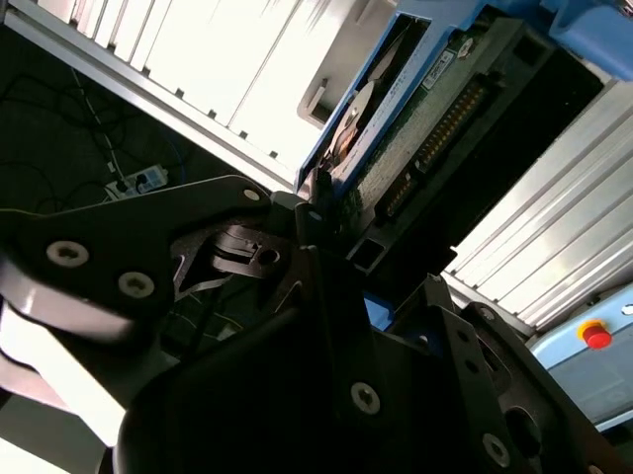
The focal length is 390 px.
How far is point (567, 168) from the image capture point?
43.8 cm

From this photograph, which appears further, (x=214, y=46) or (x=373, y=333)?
(x=214, y=46)

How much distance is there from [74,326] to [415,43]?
0.149 meters

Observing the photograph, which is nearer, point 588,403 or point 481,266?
point 481,266

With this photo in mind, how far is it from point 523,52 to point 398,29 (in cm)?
9.6

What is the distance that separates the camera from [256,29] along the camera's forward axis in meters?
0.387

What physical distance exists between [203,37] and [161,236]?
37.9 cm

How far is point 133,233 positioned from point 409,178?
0.075 metres

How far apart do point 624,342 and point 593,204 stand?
0.210 m

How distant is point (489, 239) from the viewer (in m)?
0.490

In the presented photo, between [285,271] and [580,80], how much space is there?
3.59 inches

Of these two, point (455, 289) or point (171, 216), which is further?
point (455, 289)

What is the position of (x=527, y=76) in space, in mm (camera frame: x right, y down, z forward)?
(53, -39, 96)

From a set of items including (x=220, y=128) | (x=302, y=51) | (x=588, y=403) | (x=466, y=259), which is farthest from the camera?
(x=588, y=403)

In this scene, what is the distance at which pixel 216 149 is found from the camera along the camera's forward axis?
45.0cm

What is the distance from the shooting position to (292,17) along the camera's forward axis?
1.246 feet

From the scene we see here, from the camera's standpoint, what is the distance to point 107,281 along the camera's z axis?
2.65 inches

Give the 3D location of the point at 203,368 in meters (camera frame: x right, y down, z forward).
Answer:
(-0.019, 0.023, 0.065)

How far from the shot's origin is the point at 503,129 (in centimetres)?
10.2

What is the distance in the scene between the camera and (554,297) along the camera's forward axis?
52.7cm

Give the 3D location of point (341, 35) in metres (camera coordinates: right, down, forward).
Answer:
(0.026, -0.195, 0.379)

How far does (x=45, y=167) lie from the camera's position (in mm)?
1401

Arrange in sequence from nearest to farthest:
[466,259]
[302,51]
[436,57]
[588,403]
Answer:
1. [436,57]
2. [302,51]
3. [466,259]
4. [588,403]
